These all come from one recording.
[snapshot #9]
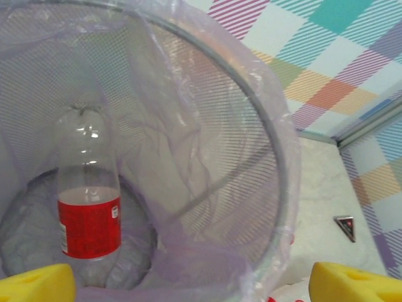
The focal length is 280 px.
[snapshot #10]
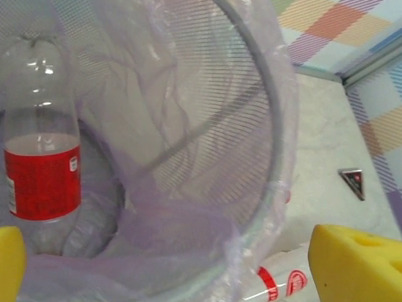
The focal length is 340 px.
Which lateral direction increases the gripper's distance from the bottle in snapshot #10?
right

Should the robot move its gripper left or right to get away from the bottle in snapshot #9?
right

